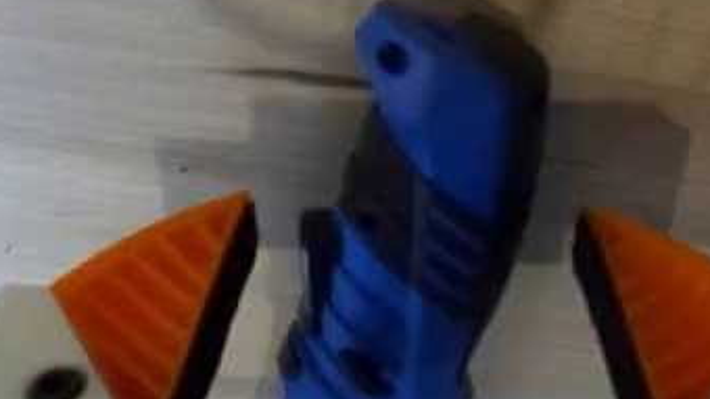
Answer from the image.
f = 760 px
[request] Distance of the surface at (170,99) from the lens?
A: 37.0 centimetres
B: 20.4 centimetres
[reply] B
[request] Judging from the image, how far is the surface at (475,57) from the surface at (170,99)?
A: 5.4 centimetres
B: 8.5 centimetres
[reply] B
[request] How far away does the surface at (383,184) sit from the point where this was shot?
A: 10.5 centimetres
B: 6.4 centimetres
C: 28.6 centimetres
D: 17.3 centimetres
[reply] D
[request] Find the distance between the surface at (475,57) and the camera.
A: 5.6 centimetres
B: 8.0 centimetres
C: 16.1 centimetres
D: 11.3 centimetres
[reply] C
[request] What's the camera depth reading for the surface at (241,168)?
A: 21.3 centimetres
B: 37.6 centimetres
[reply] A
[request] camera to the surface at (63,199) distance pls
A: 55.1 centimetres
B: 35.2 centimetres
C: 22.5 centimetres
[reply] C
